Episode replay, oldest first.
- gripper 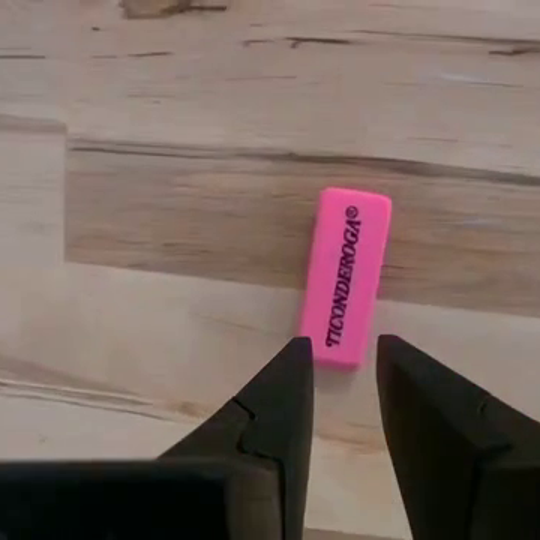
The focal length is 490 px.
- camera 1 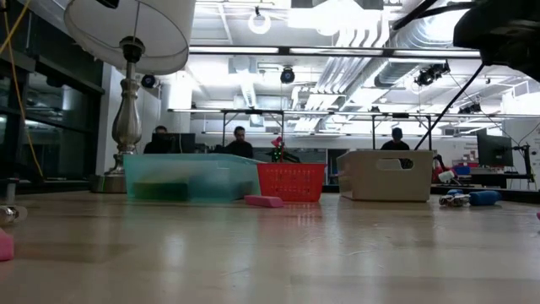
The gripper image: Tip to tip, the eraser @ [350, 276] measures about 5 cm.
